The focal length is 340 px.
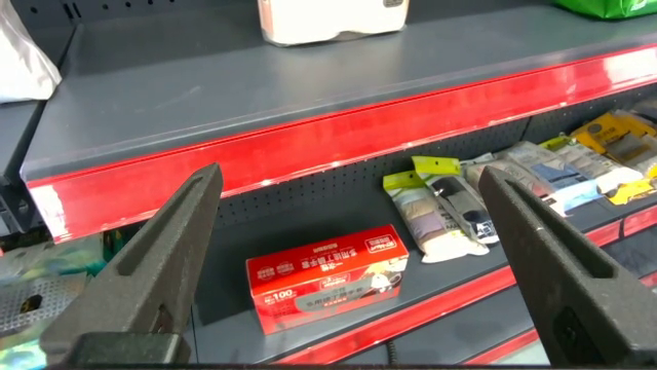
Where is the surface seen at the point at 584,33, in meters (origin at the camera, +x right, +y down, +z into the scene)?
(0.279, -0.168, 0.356)

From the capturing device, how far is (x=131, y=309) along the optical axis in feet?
0.229

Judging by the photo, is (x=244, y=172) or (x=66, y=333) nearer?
(x=66, y=333)

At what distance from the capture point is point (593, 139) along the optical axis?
2.834 ft

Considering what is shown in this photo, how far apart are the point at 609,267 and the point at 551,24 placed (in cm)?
41.7

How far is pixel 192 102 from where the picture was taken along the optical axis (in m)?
0.262

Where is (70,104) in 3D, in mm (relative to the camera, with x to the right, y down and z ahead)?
(-203, -68, 265)

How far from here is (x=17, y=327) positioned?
1.209 feet

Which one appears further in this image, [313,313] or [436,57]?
[313,313]

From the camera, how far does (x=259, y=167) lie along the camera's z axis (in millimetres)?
245

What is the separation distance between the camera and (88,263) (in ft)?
1.462

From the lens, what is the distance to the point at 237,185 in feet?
0.803

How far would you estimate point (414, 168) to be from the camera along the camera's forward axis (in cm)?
82.4

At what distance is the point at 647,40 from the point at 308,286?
48.8cm

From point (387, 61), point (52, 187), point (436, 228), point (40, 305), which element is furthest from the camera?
point (436, 228)

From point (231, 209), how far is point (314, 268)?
302 millimetres

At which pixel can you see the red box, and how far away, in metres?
(326, 278), 0.496 metres

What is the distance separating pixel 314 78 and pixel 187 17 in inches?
9.58
